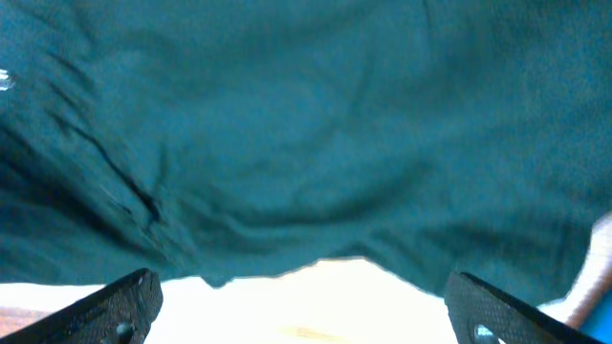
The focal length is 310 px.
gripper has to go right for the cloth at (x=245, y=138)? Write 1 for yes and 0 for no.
0

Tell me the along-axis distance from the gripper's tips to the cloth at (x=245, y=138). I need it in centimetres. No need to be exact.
The fingertips would draw level with the cloth at (x=245, y=138) after a forward move of 16 centimeters.

